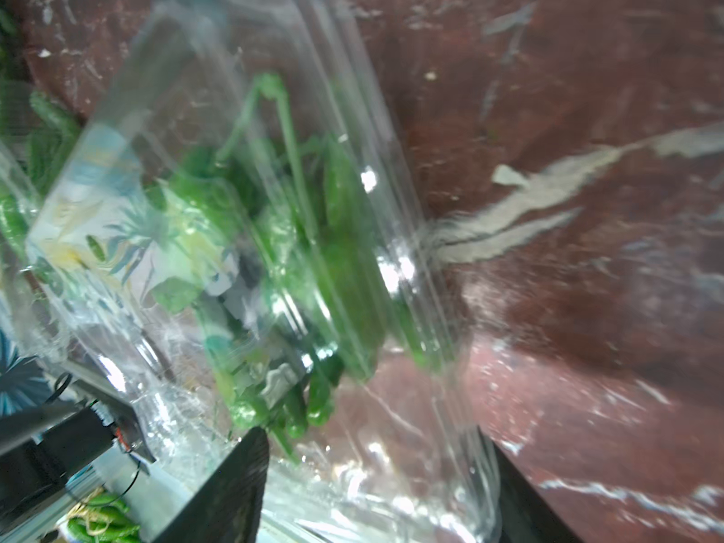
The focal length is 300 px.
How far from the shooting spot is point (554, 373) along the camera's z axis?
113 millimetres

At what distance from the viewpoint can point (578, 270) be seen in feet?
0.319

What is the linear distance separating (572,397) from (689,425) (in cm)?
3.1

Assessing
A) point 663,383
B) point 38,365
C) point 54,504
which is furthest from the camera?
point 38,365

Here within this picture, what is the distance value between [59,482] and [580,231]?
1.772ft

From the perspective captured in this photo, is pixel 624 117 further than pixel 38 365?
No

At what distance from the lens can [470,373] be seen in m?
0.131

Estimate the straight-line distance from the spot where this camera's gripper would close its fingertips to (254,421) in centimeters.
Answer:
4.8

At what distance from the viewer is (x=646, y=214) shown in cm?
8.4

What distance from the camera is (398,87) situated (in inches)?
4.08

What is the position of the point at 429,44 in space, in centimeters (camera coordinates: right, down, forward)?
(2.1, -6.7, 9.5)

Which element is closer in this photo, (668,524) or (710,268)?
(710,268)

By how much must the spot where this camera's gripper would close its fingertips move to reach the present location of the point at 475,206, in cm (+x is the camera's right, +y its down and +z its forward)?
(3.8, -7.0, 1.0)

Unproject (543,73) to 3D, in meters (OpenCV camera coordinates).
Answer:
(0.051, -0.051, 0.084)

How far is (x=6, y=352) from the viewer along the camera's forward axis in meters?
0.561

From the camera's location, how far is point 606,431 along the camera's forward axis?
4.38 inches

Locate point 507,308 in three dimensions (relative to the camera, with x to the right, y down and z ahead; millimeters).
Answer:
(54, 13, 113)

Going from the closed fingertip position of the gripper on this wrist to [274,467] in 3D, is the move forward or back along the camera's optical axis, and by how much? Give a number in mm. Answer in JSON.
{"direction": "forward", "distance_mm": 63}

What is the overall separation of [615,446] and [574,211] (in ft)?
0.275

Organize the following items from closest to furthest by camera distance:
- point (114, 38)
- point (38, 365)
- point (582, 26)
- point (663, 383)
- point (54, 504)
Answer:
point (582, 26)
point (663, 383)
point (114, 38)
point (54, 504)
point (38, 365)

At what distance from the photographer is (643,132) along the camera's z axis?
0.258 ft

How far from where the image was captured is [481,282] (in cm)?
11.4

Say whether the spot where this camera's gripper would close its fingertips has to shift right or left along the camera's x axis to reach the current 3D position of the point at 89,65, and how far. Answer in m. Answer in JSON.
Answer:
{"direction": "left", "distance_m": 0.167}

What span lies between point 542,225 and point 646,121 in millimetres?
34

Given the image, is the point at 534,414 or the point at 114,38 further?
the point at 114,38

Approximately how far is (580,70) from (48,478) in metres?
0.550

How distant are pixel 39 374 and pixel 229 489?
811 mm
